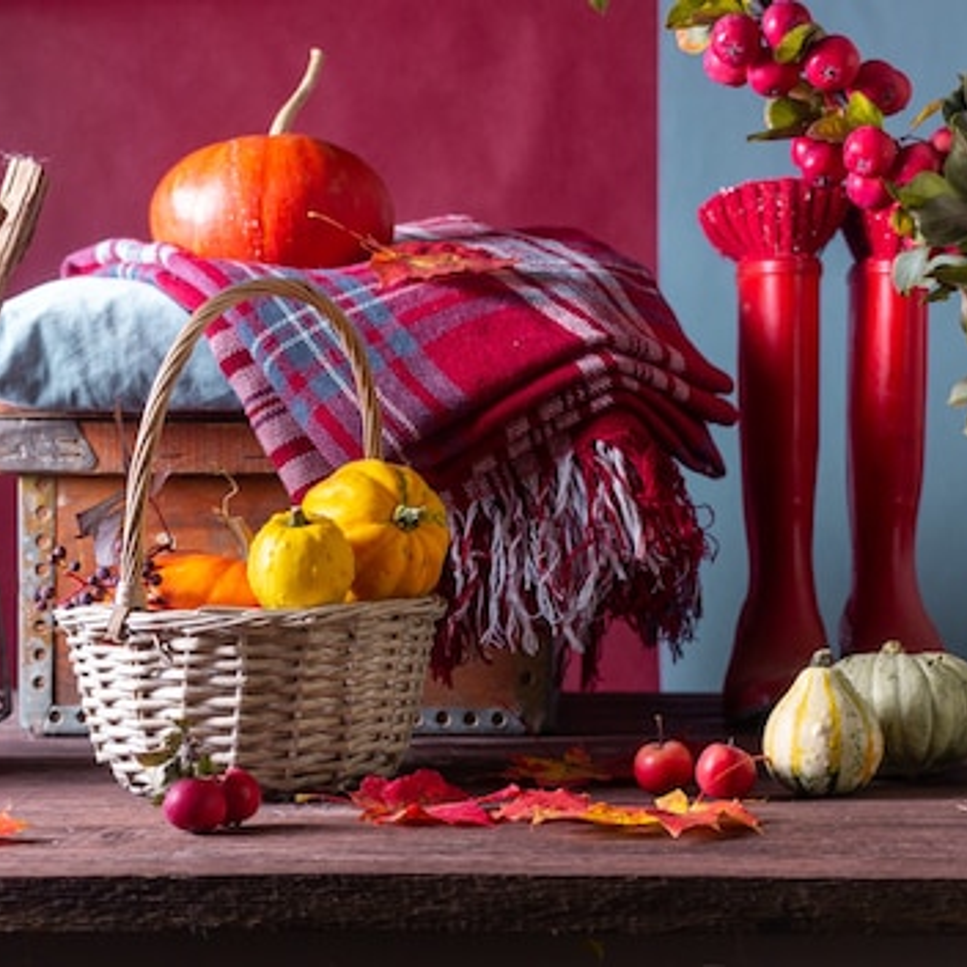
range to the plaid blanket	5.3 ft
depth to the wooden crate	5.4 ft
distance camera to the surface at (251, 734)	4.6 ft
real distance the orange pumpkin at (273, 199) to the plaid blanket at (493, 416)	0.8 ft
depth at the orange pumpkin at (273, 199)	5.7 ft
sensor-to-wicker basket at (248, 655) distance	4.6 ft
